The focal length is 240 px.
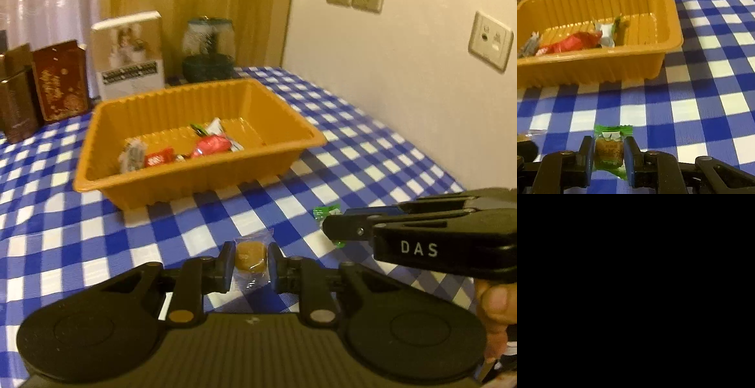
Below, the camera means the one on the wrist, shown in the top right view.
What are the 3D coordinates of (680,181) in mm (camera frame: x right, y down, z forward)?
(15, 28, 75)

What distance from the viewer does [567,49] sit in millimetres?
266

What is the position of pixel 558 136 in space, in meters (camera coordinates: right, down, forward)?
(-0.084, 0.043, 0.249)

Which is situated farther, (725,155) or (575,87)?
(575,87)

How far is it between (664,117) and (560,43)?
0.493ft

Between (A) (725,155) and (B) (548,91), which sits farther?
(B) (548,91)

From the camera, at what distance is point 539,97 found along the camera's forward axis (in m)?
0.295

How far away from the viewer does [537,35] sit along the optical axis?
33.8 centimetres

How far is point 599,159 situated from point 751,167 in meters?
0.144

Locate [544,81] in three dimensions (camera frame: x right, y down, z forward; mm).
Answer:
(-118, -20, 293)

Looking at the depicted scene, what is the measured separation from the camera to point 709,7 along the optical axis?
38.5cm

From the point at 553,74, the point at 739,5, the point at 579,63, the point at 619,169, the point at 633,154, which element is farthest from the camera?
the point at 739,5

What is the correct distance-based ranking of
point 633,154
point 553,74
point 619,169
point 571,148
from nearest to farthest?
point 633,154
point 619,169
point 571,148
point 553,74

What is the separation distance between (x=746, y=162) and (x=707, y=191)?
5.81 inches

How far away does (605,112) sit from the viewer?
263 millimetres

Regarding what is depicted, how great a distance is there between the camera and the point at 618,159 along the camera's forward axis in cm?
12.9

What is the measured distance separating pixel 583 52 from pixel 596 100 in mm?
65

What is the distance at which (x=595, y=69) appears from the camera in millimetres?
268

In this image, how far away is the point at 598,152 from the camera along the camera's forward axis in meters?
0.130

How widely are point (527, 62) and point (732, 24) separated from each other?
0.979ft

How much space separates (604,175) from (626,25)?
251mm

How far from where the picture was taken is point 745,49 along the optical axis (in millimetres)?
300
